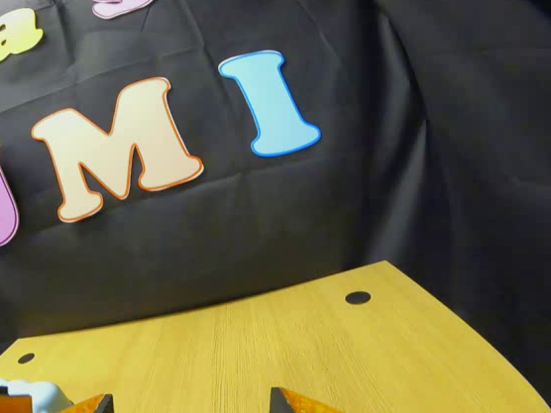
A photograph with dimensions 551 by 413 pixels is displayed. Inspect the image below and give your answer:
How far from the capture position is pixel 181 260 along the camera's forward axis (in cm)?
75.8

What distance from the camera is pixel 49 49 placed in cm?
61.8

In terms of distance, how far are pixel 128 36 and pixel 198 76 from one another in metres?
0.245

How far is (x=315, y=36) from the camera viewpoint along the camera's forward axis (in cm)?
80.8

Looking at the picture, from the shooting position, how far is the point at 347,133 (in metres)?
0.848

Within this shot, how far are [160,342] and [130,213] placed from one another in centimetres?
36.0

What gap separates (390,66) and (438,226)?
58.7cm

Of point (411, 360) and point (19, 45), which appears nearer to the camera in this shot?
point (411, 360)

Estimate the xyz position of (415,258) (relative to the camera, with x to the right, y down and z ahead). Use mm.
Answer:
(471, 164, 966)

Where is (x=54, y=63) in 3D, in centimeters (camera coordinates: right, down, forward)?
(-53.8, -48.2, 62.7)

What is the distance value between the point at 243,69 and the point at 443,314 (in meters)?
0.788

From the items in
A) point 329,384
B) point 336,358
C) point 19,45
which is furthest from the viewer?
point 19,45

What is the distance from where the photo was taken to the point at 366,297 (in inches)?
27.95

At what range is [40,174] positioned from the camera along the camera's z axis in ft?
2.076

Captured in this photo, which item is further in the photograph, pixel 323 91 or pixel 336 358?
pixel 323 91

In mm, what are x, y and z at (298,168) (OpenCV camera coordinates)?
(63, -110, 819)

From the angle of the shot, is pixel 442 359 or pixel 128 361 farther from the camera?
pixel 128 361

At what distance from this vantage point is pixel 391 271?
0.822 meters

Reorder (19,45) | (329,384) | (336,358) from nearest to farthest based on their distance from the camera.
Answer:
(329,384)
(336,358)
(19,45)

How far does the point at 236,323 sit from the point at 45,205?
583 millimetres

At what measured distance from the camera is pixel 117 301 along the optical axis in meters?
0.717

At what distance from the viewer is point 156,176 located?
0.725m

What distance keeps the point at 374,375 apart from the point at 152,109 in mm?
790
